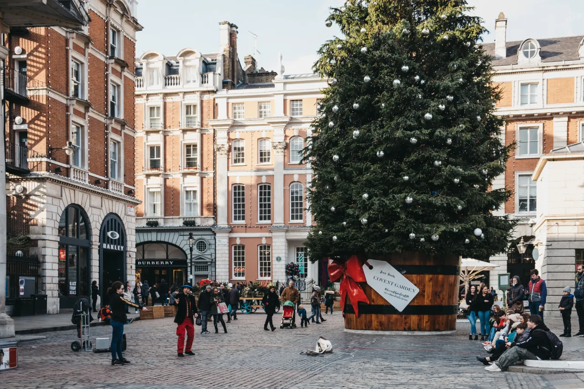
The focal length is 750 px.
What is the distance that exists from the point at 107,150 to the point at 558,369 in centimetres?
2830

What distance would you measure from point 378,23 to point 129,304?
12.2 meters

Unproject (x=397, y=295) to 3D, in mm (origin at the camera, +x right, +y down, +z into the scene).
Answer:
(2944, 2823, 21016)

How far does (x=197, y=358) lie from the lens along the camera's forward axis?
15.6 meters

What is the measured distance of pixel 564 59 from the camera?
152 ft

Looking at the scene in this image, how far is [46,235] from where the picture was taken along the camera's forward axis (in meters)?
30.8

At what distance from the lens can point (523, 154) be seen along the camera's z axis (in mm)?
46562

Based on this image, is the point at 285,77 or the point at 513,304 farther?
the point at 285,77

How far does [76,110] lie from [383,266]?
61.1 feet

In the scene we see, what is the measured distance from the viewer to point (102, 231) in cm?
3594

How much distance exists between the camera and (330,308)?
38000 mm

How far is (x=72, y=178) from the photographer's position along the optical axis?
3297 centimetres

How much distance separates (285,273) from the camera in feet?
177

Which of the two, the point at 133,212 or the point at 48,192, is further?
the point at 133,212

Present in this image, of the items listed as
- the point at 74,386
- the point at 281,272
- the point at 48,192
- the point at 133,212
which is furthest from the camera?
the point at 281,272

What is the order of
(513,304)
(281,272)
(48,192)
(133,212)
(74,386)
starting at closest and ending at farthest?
(74,386), (513,304), (48,192), (133,212), (281,272)

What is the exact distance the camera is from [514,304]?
16484 millimetres

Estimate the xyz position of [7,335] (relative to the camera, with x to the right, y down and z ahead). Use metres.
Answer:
(-7.34, 3.64, 19.42)

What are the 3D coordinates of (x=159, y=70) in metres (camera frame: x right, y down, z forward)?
(-10.11, -9.50, 57.53)

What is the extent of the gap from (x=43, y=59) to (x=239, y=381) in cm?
2319

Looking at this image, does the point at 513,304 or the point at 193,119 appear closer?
the point at 513,304

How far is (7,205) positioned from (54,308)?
15.3 feet

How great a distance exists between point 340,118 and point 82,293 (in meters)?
17.5
